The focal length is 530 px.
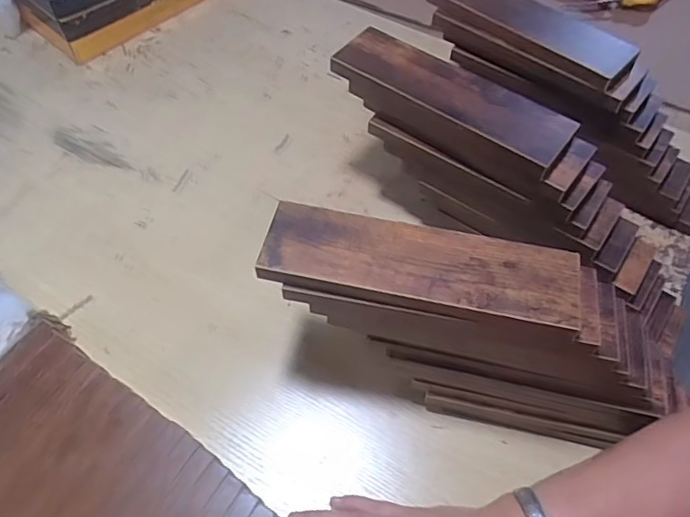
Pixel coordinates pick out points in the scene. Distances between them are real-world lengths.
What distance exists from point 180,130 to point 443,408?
461 millimetres

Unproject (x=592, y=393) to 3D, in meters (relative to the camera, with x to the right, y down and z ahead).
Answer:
(0.186, 0.102, 0.399)

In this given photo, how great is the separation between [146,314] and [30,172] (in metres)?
0.261

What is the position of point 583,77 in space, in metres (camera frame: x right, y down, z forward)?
(0.227, -0.172, 0.506)

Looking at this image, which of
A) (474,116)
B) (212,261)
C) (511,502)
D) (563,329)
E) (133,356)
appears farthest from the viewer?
(212,261)

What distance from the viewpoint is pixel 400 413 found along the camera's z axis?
47.8 cm

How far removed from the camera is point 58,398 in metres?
0.411

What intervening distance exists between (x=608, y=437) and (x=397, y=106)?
33.0cm

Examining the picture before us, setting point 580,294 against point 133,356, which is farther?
point 133,356

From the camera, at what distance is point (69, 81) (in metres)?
0.719

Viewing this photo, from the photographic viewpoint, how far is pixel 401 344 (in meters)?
0.413

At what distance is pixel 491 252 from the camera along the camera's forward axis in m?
0.367

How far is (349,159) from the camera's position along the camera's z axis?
2.095 ft

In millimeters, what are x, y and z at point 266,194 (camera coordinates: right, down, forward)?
(-90, -73, 612)

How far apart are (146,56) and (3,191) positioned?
0.270 m

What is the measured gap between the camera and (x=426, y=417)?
1.559 ft

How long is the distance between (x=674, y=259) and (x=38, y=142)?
749mm

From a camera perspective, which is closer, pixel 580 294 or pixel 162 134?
pixel 580 294

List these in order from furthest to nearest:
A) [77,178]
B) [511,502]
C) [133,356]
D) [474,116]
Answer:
[77,178], [133,356], [474,116], [511,502]

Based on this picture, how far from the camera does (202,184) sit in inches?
24.47

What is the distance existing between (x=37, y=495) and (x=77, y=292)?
21.7cm

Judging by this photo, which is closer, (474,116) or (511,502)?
(511,502)

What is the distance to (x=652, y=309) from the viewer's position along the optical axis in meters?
0.476
